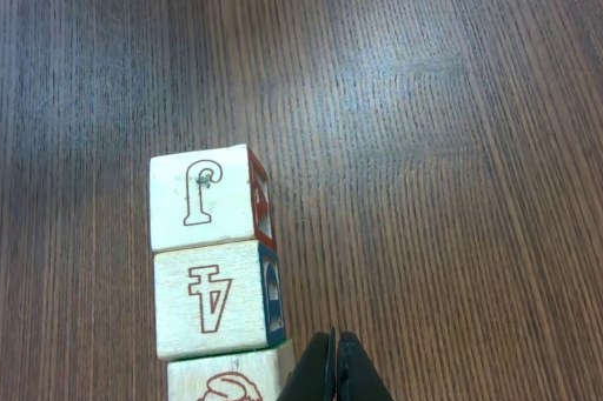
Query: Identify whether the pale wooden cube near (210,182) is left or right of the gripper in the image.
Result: Left.
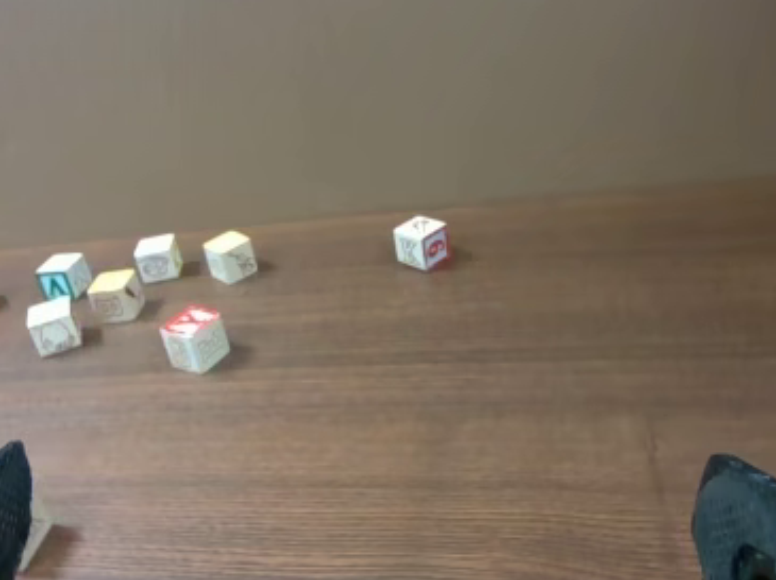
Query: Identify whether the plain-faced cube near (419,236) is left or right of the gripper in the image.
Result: Right.
